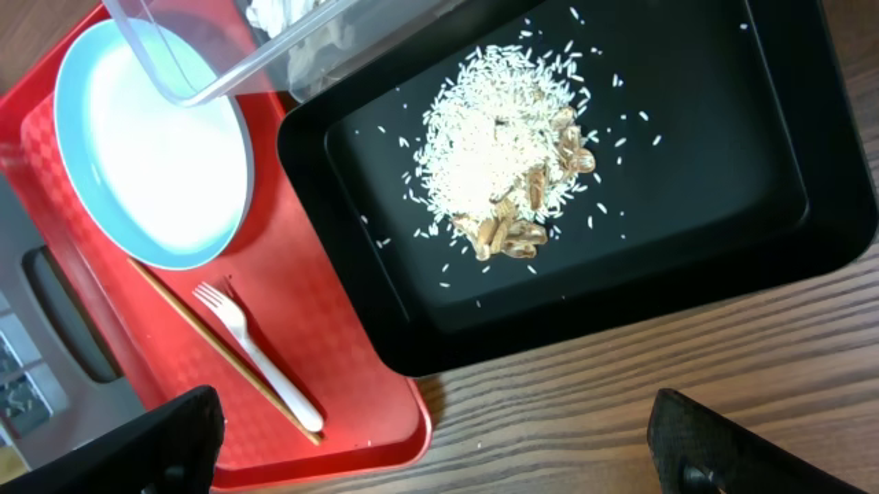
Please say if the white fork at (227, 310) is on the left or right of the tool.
left
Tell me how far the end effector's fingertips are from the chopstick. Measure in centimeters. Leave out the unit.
35.6
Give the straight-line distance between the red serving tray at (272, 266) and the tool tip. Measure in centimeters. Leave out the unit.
29.0
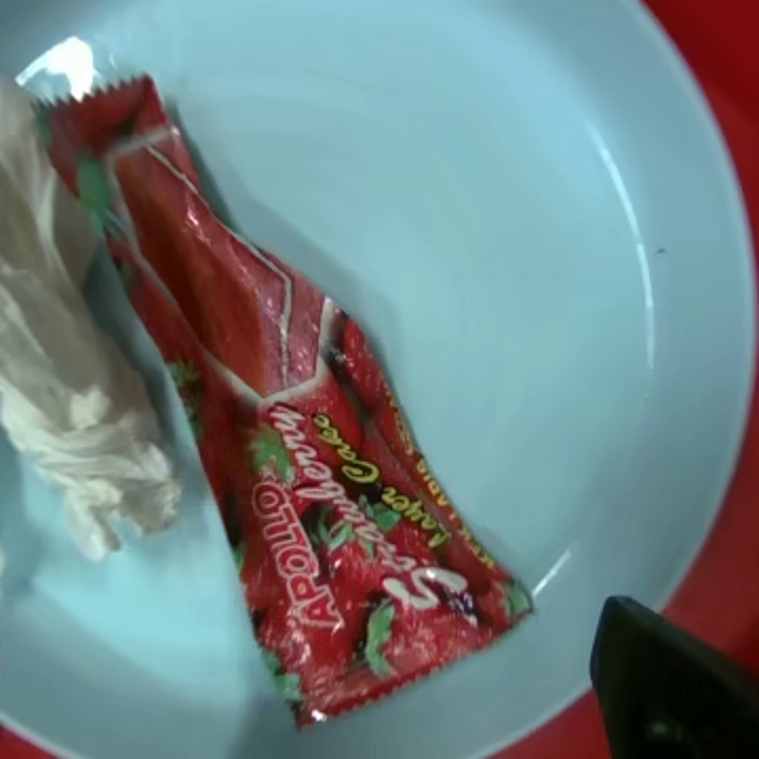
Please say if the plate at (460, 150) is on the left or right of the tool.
right
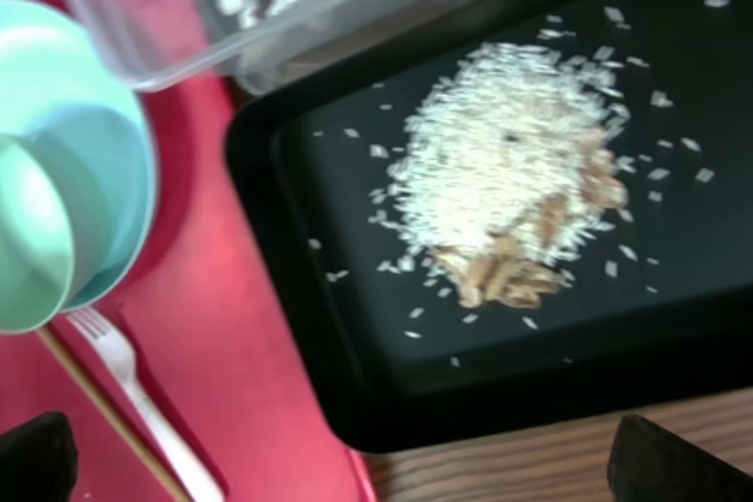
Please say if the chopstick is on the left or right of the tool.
left
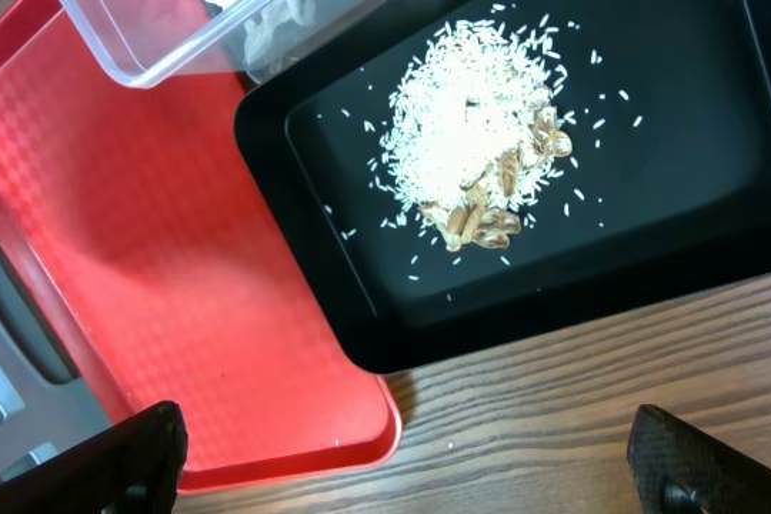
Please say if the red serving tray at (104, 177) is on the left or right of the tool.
left
